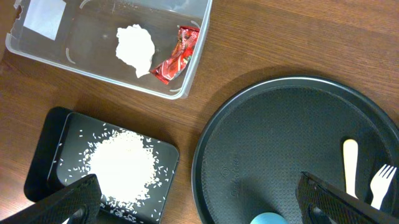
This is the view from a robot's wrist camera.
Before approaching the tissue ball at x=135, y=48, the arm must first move 12.5 centimetres to the left and 1.3 centimetres up.
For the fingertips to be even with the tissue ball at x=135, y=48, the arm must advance 33.2 centimetres.
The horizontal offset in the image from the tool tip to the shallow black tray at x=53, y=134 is 29.8 centimetres to the left.
